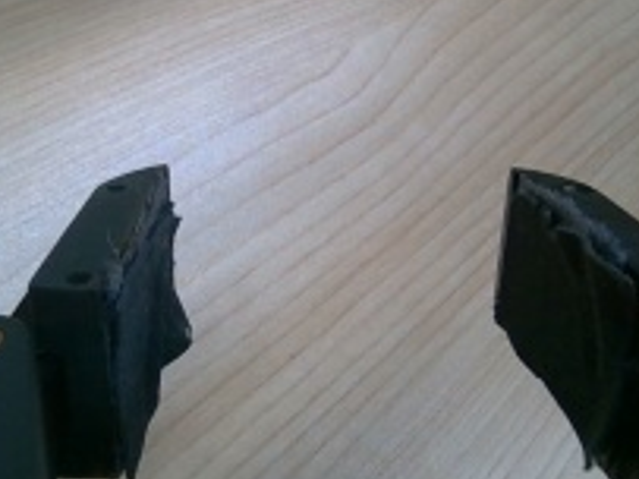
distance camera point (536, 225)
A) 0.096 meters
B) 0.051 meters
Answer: A)
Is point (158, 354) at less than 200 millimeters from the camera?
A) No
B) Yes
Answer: B)
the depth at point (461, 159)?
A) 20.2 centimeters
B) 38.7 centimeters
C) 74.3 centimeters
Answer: A)
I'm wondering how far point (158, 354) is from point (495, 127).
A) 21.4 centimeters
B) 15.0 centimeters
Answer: B)
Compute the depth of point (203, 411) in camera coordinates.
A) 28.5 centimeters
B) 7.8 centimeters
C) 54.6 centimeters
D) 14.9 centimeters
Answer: D)
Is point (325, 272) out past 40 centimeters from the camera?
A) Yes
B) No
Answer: B)
